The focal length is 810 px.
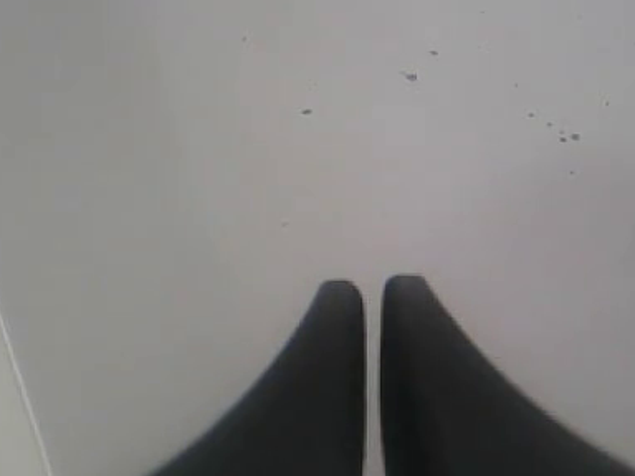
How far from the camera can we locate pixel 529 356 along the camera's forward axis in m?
0.608

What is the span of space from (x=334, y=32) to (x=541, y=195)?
190 mm

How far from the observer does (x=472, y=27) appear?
0.561 metres

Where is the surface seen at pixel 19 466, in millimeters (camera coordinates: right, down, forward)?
(-213, 162, 627)

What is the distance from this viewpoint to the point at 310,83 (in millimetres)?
570

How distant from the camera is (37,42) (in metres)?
0.564

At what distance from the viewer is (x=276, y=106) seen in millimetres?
573

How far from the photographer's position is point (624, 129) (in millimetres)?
568

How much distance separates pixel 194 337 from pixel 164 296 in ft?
0.122

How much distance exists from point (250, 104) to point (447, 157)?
0.479 ft

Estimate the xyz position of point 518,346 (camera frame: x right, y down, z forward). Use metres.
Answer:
(0.148, 0.079, 0.606)

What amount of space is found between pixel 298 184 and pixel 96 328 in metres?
0.176

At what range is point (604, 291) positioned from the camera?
59.1cm

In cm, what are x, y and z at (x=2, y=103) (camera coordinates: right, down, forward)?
(-21.7, -9.4, 57.4)

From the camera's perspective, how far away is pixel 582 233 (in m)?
0.585

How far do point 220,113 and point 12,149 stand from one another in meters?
0.145

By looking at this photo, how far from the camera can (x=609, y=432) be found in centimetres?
61.2

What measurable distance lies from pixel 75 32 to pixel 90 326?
0.682ft
